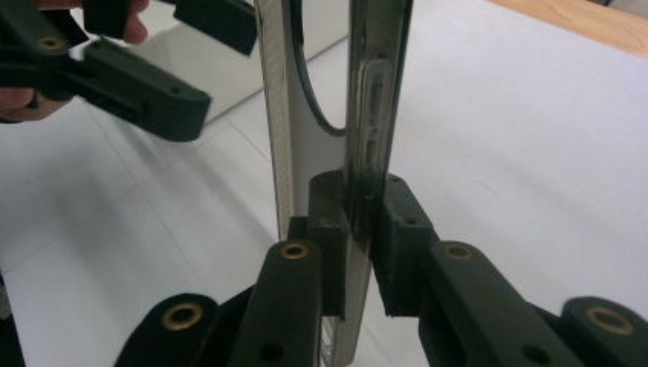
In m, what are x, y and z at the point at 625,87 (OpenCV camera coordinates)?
(0.249, -0.078, 0.271)

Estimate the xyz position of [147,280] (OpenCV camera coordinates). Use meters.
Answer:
(-0.120, 0.066, 0.225)

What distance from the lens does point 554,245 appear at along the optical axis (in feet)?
0.683

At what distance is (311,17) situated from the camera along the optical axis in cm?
29.4

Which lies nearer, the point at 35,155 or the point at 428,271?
the point at 428,271

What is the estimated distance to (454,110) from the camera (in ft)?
0.910

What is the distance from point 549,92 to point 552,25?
0.098 meters

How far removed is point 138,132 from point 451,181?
273 mm

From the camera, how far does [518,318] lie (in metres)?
0.053

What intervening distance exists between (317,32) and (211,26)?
16.4 centimetres

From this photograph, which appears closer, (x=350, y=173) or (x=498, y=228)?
(x=350, y=173)

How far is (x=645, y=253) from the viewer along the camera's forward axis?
0.657 ft

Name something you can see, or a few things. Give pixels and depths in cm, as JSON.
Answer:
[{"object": "grey phone case", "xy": [367, 115], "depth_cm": 7.0}]

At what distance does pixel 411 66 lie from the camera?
312 mm

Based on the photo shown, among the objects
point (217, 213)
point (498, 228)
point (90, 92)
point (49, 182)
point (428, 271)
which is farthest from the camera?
point (49, 182)

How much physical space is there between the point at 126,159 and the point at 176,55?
4.32 inches

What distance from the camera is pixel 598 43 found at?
0.302 metres

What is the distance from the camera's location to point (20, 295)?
0.747 ft
